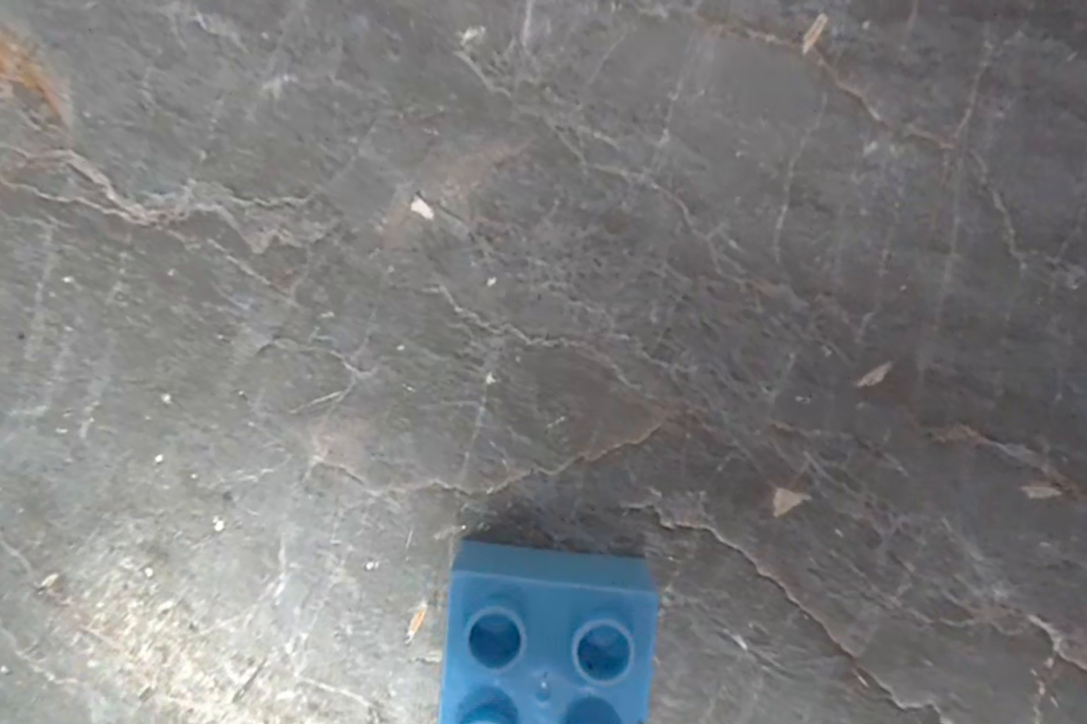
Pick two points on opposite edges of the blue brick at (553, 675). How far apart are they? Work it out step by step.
Real span: about 3.1 cm
Edge pixels: (443, 664), (649, 686)
Apparent span = sqrt((649 - 443)^2 + (686 - 664)^2) = 207 px
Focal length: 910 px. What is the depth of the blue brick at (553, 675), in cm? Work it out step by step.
Distance = focal length * real span / apparent span = 910 * 3.1 / 207 = 13.6 cm
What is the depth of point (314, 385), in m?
0.155
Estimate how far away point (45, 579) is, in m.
0.159
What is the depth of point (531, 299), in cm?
15.3
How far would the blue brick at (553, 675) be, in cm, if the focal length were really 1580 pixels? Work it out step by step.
Distance = focal length * real span / apparent span = 1580 * 3.1 / 207 = 23.7 cm
